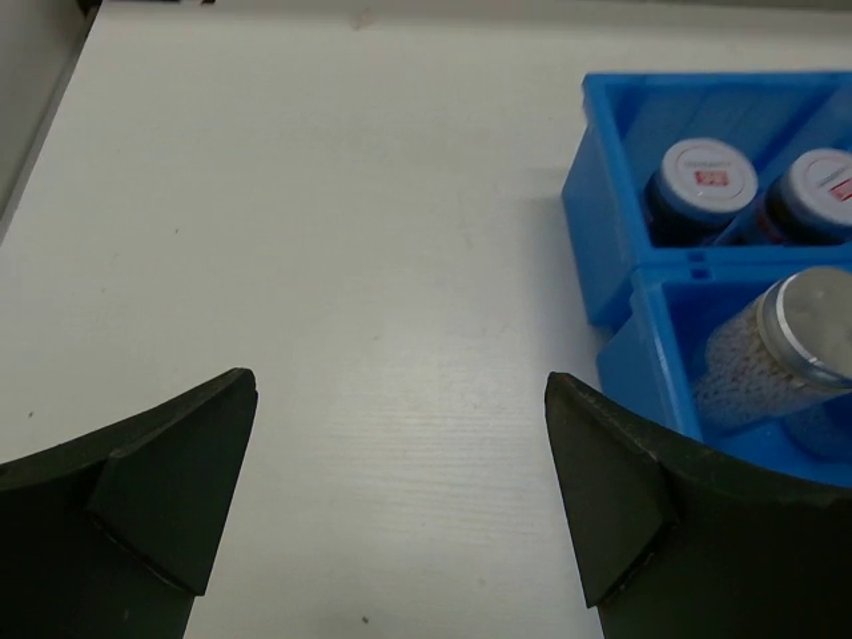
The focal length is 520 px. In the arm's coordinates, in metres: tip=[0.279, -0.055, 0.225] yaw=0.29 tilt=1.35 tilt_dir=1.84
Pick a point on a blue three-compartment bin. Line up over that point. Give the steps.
Blue three-compartment bin: at (660, 298)
Going straight down, the gripper lands at: (388, 496)
Gap right in the image: about 0.145 m
Gap up in the image: about 0.088 m
Image right, in the arm's axes = (cos(yaw), sin(yaw)) = (cos(0.29), sin(0.29)) = (0.958, 0.286)
Image up, in the arm's axes = (-sin(yaw), cos(yaw)) = (-0.286, 0.958)
Move = gap right * image right + gap up * image up = 0.145 * (0.958, 0.286) + 0.088 * (-0.286, 0.958) = (0.114, 0.126) m
Goal = tip + move = (0.279, -0.055) + (0.114, 0.126) = (0.393, 0.071) m
Length of the move = sqrt(0.114^2 + 0.126^2) = 0.170 m
Already lined up (within 0.02 m)? 0.170 >= 0.02, so no
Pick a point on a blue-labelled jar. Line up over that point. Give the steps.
Blue-labelled jar: at (803, 209)
Going straight down, the gripper lands at: (388, 496)
Gap right in the image: about 0.262 m
Gap up in the image: about 0.164 m
Image right, in the arm's axes = (cos(yaw), sin(yaw)) = (cos(0.29), sin(0.29)) = (0.958, 0.286)
Image up, in the arm's axes = (-sin(yaw), cos(yaw)) = (-0.286, 0.958)
Move = gap right * image right + gap up * image up = 0.262 * (0.958, 0.286) + 0.164 * (-0.286, 0.958) = (0.204, 0.232) m
Goal = tip + move = (0.279, -0.055) + (0.204, 0.232) = (0.483, 0.177) m
Length of the move = sqrt(0.204^2 + 0.232^2) = 0.309 m
Already lined up (within 0.02 m)? 0.309 >= 0.02, so no
